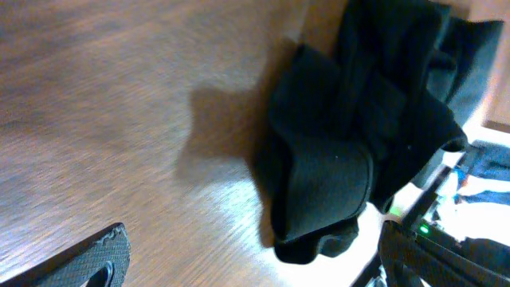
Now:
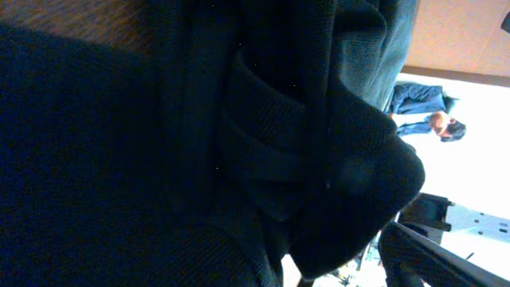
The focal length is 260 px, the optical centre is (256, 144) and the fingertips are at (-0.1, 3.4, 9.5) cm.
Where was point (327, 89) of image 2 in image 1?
[421, 90]
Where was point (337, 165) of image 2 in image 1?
[418, 135]
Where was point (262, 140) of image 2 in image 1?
[383, 109]
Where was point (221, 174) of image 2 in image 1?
[354, 127]
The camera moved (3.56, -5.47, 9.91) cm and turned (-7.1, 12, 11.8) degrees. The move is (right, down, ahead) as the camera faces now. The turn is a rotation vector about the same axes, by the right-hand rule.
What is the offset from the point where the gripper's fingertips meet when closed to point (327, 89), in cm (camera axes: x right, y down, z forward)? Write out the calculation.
Same point in image 1: (421, 90)
Lens distortion: small
Without the rotation = (421, 90) rotated by (7.1, -12, -11.8) degrees = (341, 37)
Disparity in y = 37 − 89 = -52 px
Pixels from centre = 37 − 144 = -107 px
Depth = (focal length × move down − pixels from centre × move ahead) ÷ disparity = (260 × (-5.47) − (-107) × 9.91) ÷ (-52) = (-1422.2 − (-1060.37)) ÷ (-52) = -361.83 ÷ (-52) = 7.0 cm
Right of the camera = (x − centre x) × depth ÷ focal length = (327 − 256) × 7.0 ÷ 260 = 1.9 cm
Down from the camera = (y − centre y) × depth ÷ focal length = (89 − 144) × 7.0 ÷ 260 = -1.5 cm
From the fingertips = (right, down, depth) − fingertips = (1.9, -1.5, 7.0) − (-0.1, 3.4, 9.5) = (2.0, -4.9, -2.5) cm
Between the fingers? no
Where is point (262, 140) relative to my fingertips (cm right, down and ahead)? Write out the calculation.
Same point in image 1: (383, 109)
Lens distortion: small
Without the rotation = (383, 109) rotated by (7.1, -12, -11.8) degrees = (312, 60)
Disparity in y = 60 − 140 = -80 px
Pixels from centre = 60 − 144 = -84 px
Depth = (focal length × move down − pixels from centre × move ahead) ÷ disparity = (260 × (-5.47) − (-84) × 9.91) ÷ (-80) = (-1422.2 − (-832.44)) ÷ (-80) = -589.76 ÷ (-80) = 7.4 cm
Right of the camera = (x − centre x) × depth ÷ focal length = (262 − 256) × 7.4 ÷ 260 = 0.2 cm
Down from the camera = (y − centre y) × depth ÷ focal length = (140 − 144) × 7.4 ÷ 260 = -0.1 cm
From the fingertips = (right, down, depth) − fingertips = (0.2, -0.1, 7.4) − (-0.1, 3.4, 9.5) = (0.3, -3.5, -2.1) cm
Between the fingers? no
